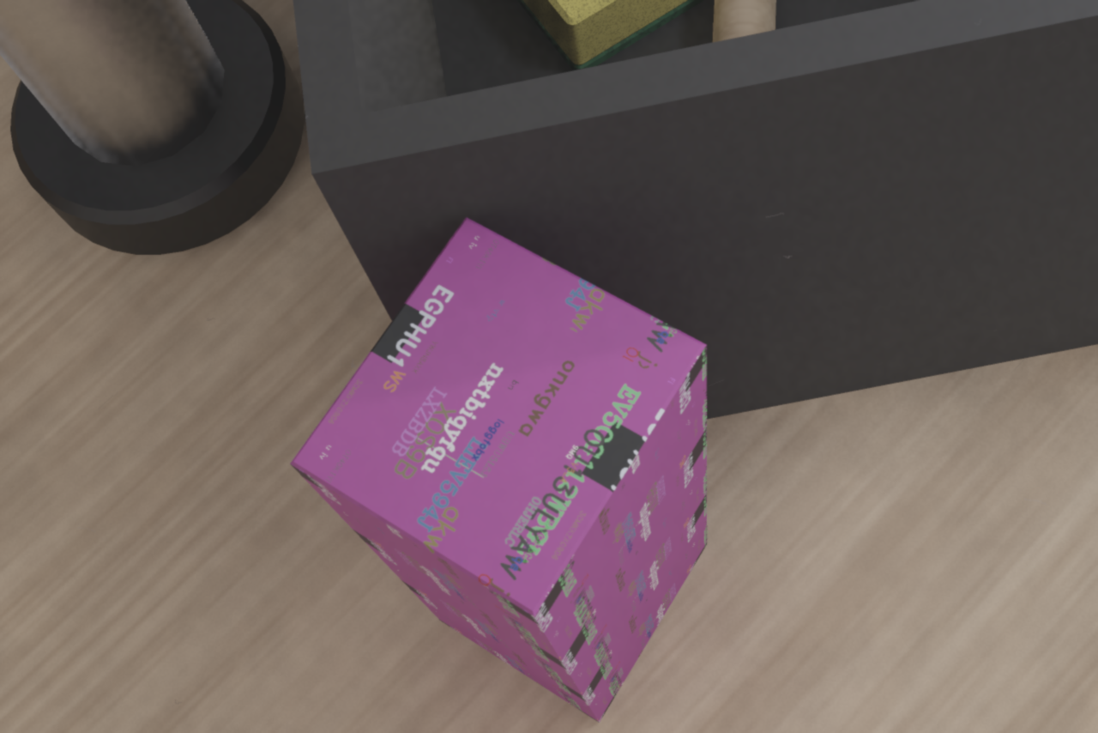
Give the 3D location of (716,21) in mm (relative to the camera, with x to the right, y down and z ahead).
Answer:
(68, -139, 535)

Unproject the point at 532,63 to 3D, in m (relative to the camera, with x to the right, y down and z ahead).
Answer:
(-0.007, -0.130, 0.568)

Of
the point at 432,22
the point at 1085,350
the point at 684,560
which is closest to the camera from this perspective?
the point at 684,560

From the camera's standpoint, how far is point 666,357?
1.016 ft

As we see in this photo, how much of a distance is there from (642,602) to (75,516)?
237mm

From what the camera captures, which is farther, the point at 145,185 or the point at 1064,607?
the point at 145,185

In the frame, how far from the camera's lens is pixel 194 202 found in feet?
1.727

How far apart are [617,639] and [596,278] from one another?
0.114 m

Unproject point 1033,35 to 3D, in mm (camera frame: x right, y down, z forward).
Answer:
(110, -75, 300)

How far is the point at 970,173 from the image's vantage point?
35.6 centimetres

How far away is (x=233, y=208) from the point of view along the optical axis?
541 mm

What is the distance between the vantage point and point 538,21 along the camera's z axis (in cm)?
57.0

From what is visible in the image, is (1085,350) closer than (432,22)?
Yes

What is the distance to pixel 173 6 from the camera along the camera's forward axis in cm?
49.2

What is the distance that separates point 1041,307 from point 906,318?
51 millimetres

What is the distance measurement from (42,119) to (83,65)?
3.40 inches

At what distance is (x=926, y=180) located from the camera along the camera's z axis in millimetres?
356

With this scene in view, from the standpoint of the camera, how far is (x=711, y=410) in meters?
0.495

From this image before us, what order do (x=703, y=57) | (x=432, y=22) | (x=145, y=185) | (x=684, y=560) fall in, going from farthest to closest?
(x=432, y=22) → (x=145, y=185) → (x=684, y=560) → (x=703, y=57)

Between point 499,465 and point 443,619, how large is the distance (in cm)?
17.8

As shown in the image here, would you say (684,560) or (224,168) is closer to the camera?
(684,560)

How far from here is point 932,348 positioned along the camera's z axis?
0.472m

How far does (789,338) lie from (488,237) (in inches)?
5.97
